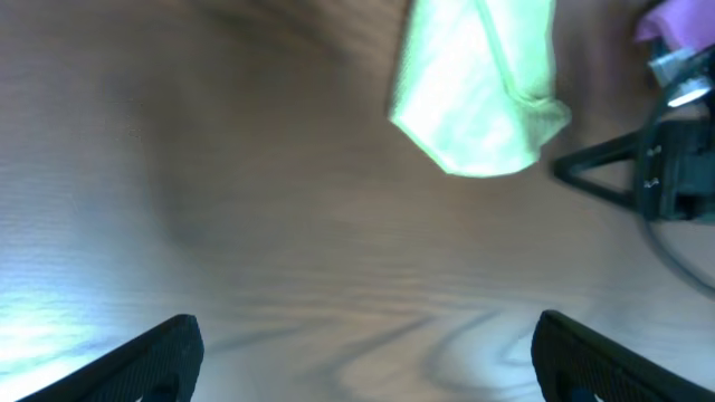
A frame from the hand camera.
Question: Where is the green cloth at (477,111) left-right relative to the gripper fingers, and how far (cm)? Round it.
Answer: Right by 10 cm.

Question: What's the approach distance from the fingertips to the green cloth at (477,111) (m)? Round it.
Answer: 0.24 m.

